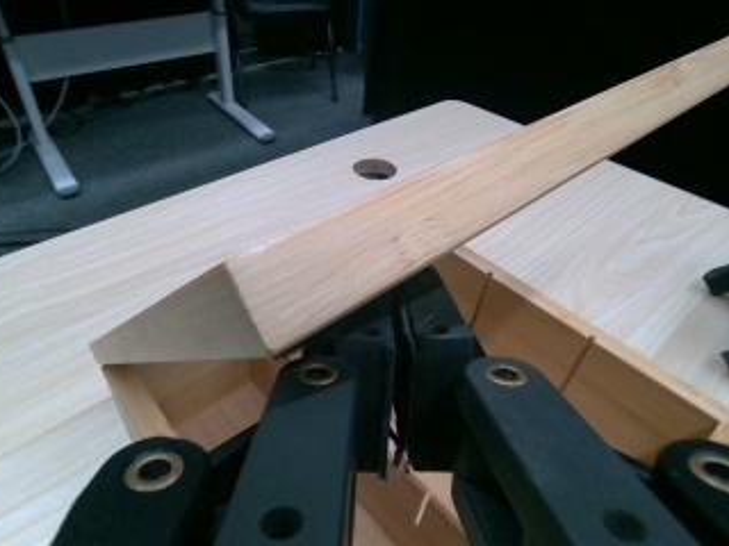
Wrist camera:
State how much farther from the camera the spot at pixel (552, 242) is than the open box at (199, 399). I need it in metres. Answer in JSON. Answer: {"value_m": 0.192}
Say whether the spot at pixel (684, 278) is located less than 1.1 m from the camera that shot this. Answer in JSON. Answer: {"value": true}
quick q: the spot at pixel (19, 337) under 0.19 m from the cam? Answer in JSON. Answer: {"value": false}
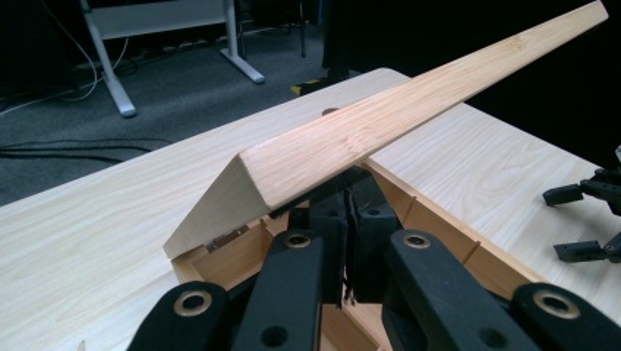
Say whether the spot at pixel (486, 21) is located less than 0.53 m from the camera that shot this. Answer in JSON. Answer: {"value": false}
quick q: the box wall at (440, 225) under 0.49 m from the cam? Answer in JSON. Answer: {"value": true}
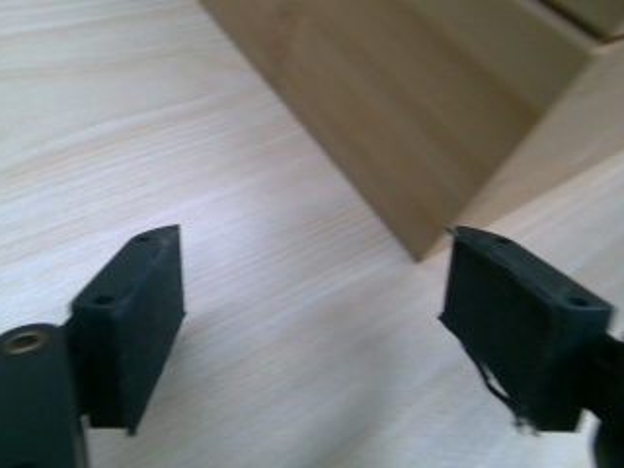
Say whether the tea box at (410, 108) is located less than 0.07 m from the camera that shot this. Answer in JSON. Answer: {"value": false}
quick q: the spot at pixel (426, 242) under 0.06 m from the cam? Answer in JSON. Answer: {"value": false}
